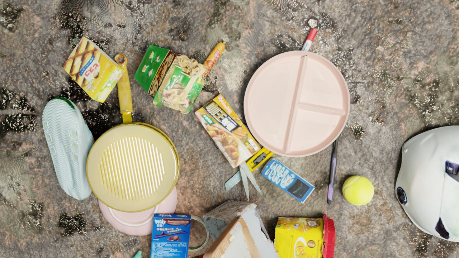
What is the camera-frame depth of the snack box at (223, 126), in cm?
73.4
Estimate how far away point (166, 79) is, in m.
0.646
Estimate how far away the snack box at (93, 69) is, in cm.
72.0
